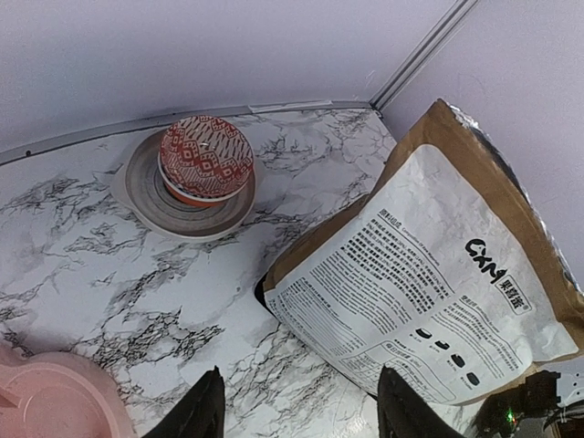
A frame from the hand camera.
Query: By how much does the camera's distance to the spot at pixel column 377, row 67 exceed its distance to the spot at pixel column 188, row 213?
Result: 25.7 cm more distance.
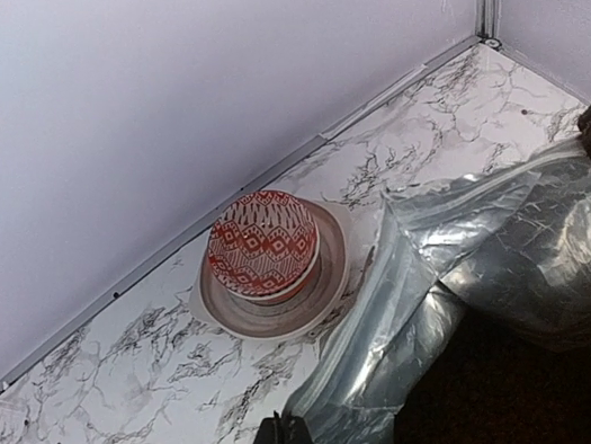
Query: By how much does the camera's distance to the spot at pixel column 84, row 276 exceed its distance to the spot at pixel column 92, row 420?
Result: 8.3 cm more distance.
